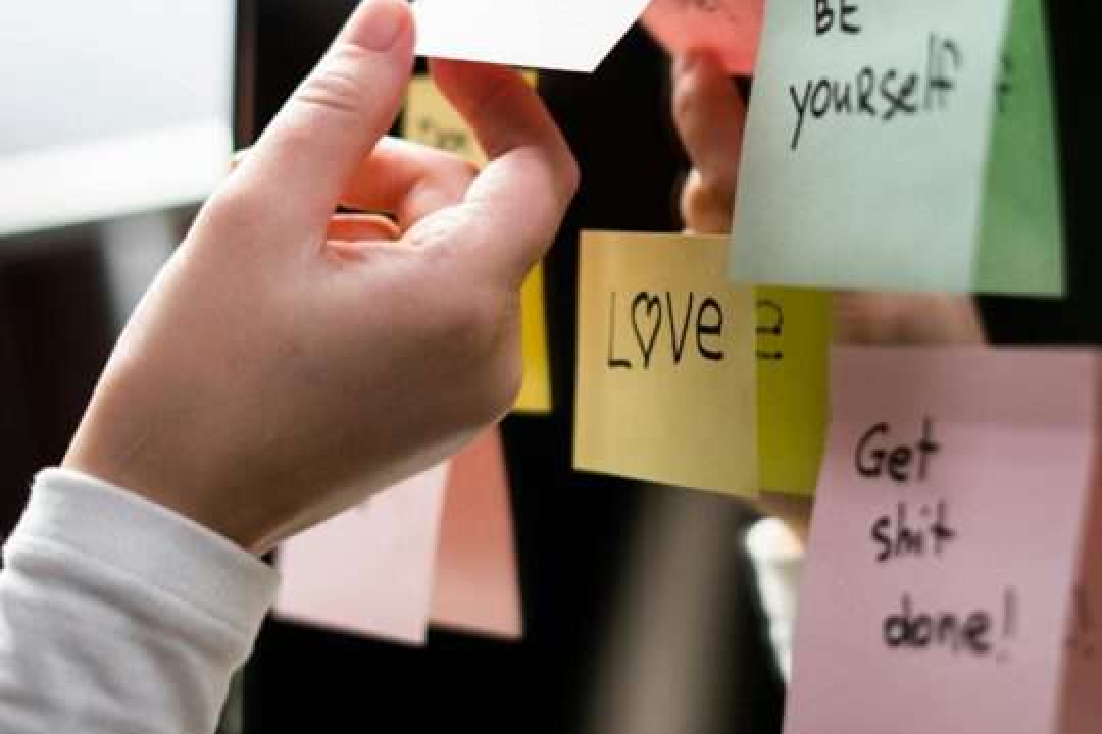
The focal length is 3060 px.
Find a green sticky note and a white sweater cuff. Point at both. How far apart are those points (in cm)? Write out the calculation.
Green sticky note: at (903, 96), depth ≈ 58.3 cm
White sweater cuff: at (147, 547), depth ≈ 58.4 cm
Difference in the image plane ≈ 16.8 cm
Depth difference = 58.4 - 58.3 = 0.1 cm
Distance = √(difference in the image plane² + depth difference²) = √(16.8² + 0.1²) = 16.8 cm
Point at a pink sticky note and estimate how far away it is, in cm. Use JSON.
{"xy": [943, 555], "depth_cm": 57.4}
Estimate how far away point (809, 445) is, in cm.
62.2
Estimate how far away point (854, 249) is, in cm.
58.7
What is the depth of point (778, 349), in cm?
62.8
